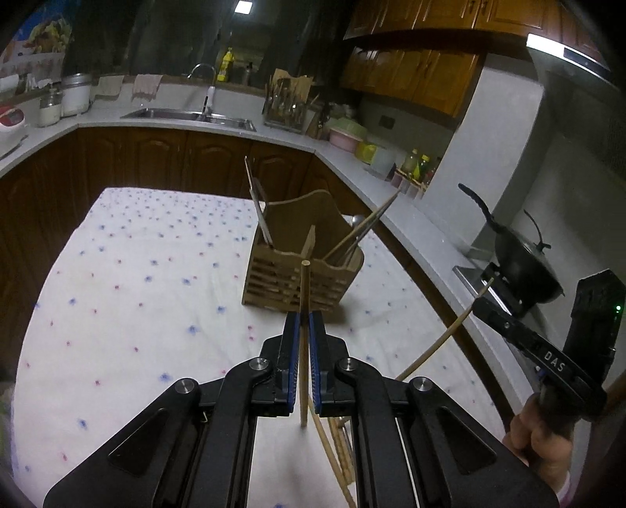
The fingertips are 18.4 cm off the table.
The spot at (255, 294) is 2.5 cm above the table.
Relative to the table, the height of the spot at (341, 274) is 10.1 cm.
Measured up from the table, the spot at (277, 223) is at 11.4 cm.
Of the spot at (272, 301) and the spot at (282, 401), the spot at (272, 301) is lower.
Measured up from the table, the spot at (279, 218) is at 12.3 cm.
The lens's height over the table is 28.5 cm.
